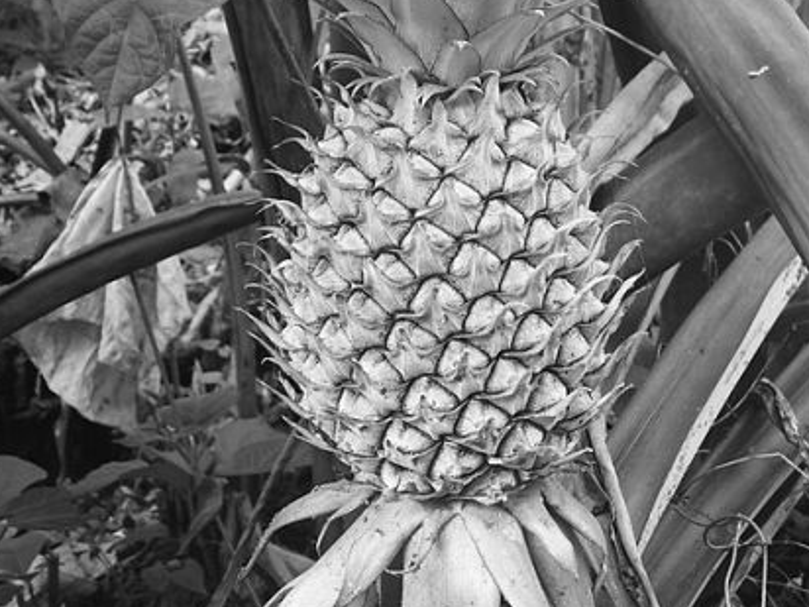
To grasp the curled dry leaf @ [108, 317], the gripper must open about 9 centimetres.
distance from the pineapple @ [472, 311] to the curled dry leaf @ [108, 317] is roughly 45 centimetres
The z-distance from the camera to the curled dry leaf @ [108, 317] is 92 centimetres.
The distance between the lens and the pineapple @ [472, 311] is 54 centimetres.
